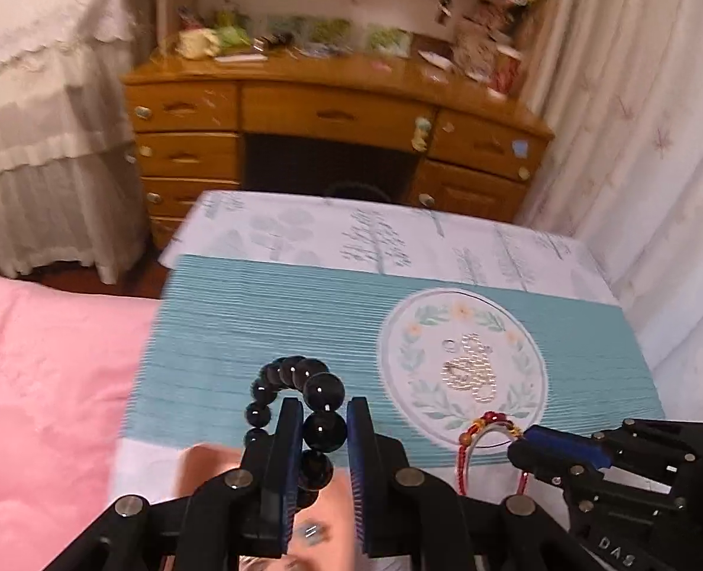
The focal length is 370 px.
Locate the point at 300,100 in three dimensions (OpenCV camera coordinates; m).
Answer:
(-0.121, -0.468, 0.827)

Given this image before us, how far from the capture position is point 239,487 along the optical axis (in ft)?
0.22

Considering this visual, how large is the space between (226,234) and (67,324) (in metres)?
0.31

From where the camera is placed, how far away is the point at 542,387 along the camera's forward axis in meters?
0.36

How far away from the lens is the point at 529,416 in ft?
1.08

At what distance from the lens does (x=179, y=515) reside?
0.06 metres

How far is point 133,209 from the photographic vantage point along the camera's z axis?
1066 millimetres

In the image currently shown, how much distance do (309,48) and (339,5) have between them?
0.896ft

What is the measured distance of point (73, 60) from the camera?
638 millimetres

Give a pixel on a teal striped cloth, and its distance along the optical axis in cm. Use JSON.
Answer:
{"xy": [229, 340], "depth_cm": 33.7}

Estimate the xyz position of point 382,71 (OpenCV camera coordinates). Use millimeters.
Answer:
(97, -608, 906)

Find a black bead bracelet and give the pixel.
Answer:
(321, 430)

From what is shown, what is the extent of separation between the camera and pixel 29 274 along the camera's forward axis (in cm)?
102.4

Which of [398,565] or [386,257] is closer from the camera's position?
[398,565]

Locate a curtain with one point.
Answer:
(660, 132)

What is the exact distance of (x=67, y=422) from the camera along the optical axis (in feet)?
1.11

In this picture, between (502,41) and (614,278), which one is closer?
(614,278)

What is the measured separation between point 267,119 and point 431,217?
57.2cm

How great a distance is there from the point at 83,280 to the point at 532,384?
136.7 centimetres

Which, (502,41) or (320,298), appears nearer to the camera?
(320,298)
